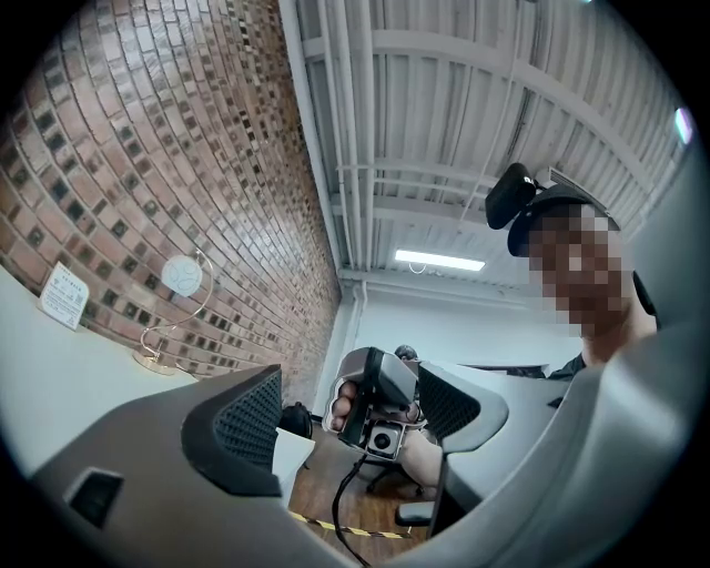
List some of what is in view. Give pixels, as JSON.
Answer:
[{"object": "card stand", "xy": [64, 294]}]

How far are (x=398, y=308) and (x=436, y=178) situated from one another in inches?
89.19

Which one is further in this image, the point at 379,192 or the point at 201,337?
the point at 379,192

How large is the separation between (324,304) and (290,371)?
3.507ft

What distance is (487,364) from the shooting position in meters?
2.409

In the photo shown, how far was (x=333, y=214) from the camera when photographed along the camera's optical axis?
2.116m

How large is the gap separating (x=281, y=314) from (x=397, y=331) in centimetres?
223.6

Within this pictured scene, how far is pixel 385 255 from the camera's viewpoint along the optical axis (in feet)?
9.914

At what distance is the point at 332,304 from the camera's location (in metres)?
2.839

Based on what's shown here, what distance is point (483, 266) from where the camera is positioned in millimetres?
1892

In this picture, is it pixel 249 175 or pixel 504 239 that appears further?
pixel 504 239

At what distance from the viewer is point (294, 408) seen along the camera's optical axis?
4.312ft

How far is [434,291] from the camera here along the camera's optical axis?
2836mm

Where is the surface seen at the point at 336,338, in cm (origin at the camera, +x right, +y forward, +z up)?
(-25.4, 302.4, -109.5)

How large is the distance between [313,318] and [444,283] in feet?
7.930

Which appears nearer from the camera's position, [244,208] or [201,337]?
[201,337]

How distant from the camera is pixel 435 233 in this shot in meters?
2.337

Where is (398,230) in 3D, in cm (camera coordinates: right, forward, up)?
(74.6, 246.6, 77.4)
